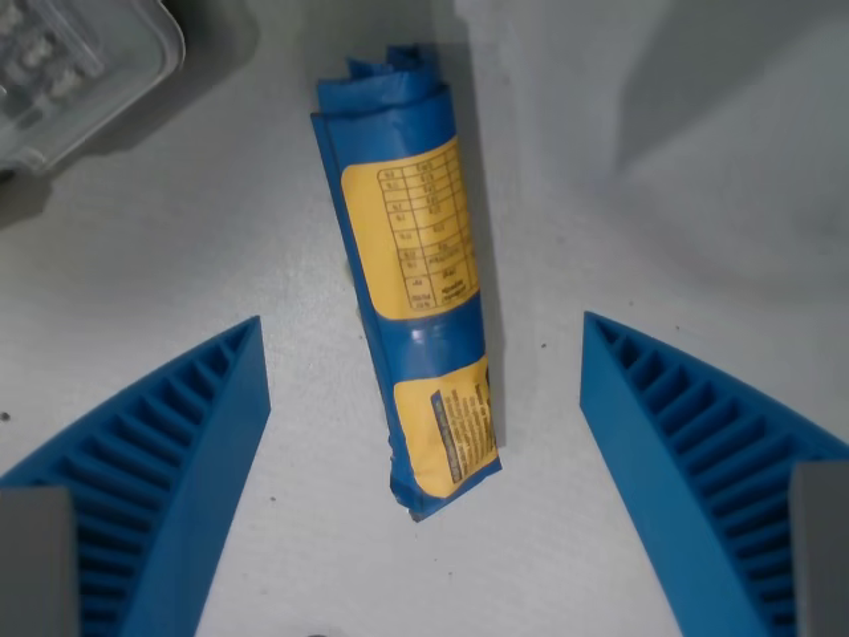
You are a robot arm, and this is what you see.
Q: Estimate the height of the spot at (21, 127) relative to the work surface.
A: It's 1.9 centimetres up.
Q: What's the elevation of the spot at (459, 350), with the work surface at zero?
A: It's 2.7 centimetres up.
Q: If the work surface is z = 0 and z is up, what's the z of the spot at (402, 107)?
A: It's 2.8 centimetres up.
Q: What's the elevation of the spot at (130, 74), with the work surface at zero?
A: Its height is 1.9 centimetres.
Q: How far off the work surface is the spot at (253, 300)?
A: It's 0.0 centimetres up.
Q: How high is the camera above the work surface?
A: It's 24.5 centimetres up.
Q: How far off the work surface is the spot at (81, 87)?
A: It's 2.0 centimetres up.
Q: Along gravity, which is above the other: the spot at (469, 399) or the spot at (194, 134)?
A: The spot at (469, 399) is higher.
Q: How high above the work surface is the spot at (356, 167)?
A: It's 2.4 centimetres up.
